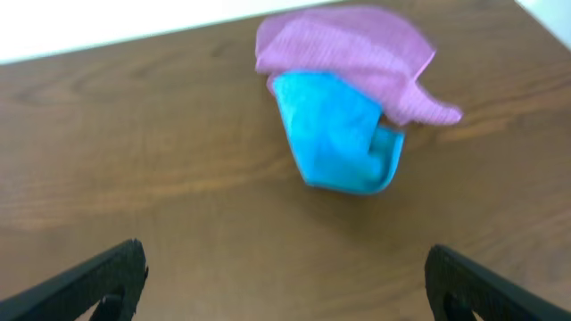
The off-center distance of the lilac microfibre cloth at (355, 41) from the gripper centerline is 9.2 centimeters to the right.
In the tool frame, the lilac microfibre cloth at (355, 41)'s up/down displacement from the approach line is 5.5 centimeters up.
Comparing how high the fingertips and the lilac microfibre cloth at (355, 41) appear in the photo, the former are lower.
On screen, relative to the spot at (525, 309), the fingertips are higher.
